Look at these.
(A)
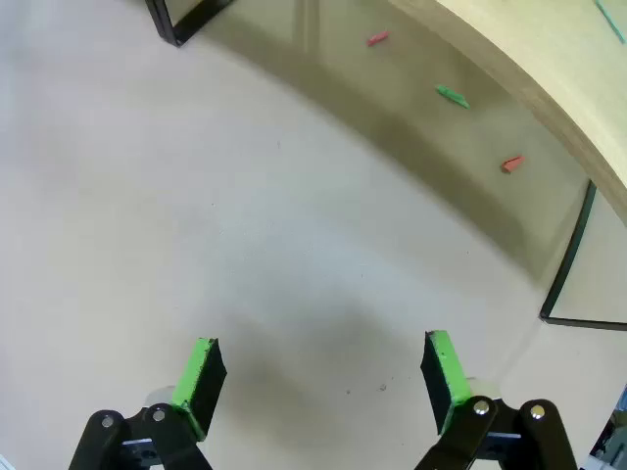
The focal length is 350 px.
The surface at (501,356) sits 258 mm from the camera.
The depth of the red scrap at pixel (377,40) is 272 mm.
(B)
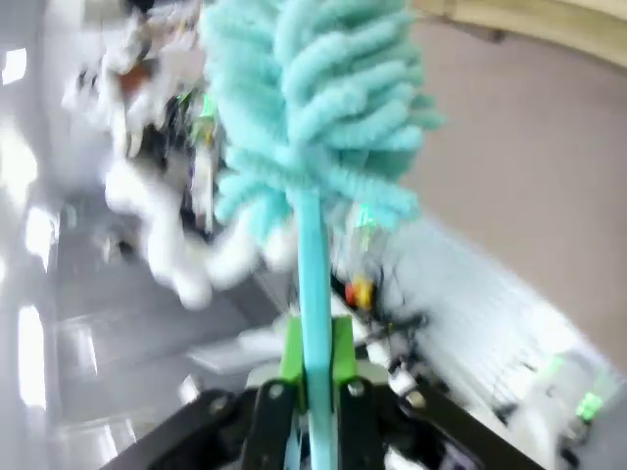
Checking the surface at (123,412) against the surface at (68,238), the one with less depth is the surface at (123,412).
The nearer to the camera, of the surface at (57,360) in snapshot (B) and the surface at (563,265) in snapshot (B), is the surface at (563,265) in snapshot (B).
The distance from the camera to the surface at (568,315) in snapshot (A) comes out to 268 mm.
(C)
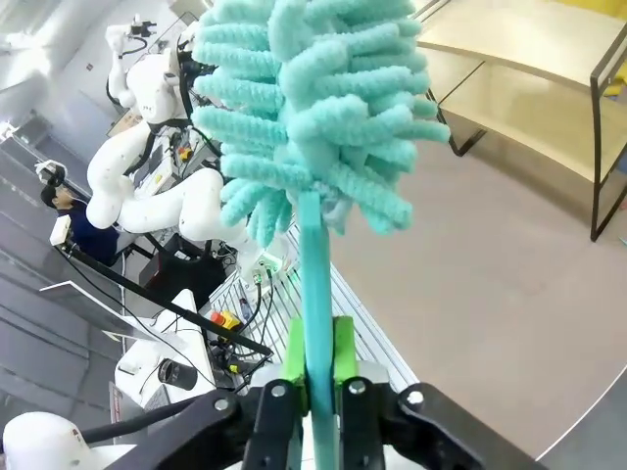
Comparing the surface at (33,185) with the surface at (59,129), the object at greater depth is the surface at (59,129).
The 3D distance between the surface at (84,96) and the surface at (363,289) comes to 6440 mm.
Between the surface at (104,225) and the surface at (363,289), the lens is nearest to the surface at (363,289).
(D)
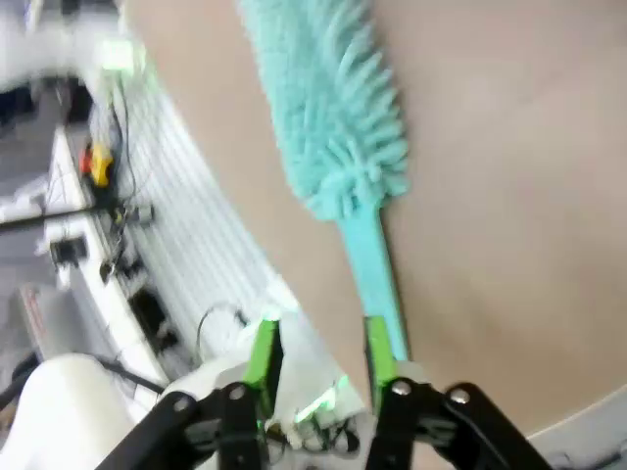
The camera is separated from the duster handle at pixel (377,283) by 279 mm.
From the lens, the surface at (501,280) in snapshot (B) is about 775 mm away.
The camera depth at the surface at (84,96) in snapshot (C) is 4937 mm.
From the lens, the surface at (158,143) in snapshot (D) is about 703 mm away.
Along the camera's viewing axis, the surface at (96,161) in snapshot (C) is 915 mm out.
